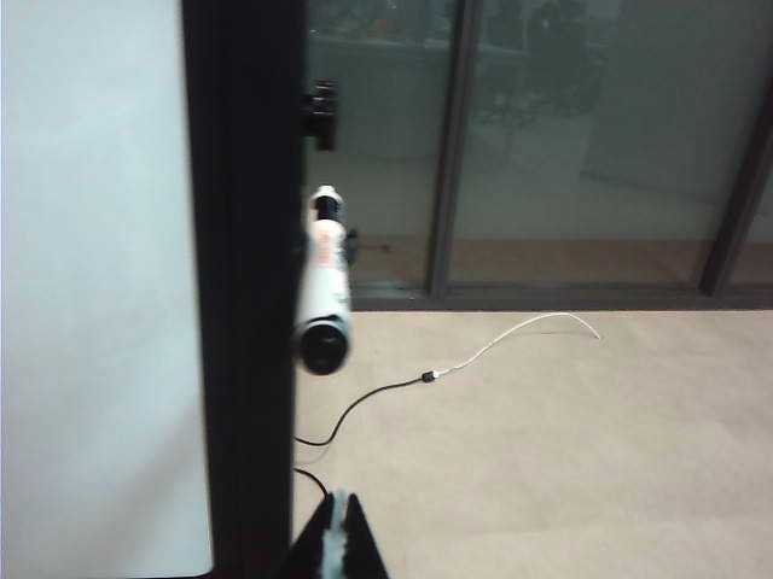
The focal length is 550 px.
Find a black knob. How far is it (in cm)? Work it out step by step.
Position in the image: (318, 111)
Edges: (319, 81), (319, 148)
Apparent span = 148 − 81 = 67 px
Real span ≈ 2.0 cm
Distance from the camera = focal length × real span ÷ apparent span = 550 × 2.0 ÷ 67 = 16.4 cm
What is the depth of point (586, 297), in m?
1.99
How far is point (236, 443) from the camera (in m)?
0.23
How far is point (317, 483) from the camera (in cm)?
122.0
